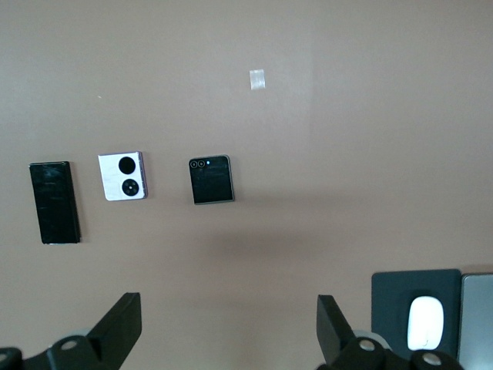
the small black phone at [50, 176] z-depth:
548 mm
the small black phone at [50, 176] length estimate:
154 mm
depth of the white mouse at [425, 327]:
551 mm
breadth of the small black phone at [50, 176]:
76 mm
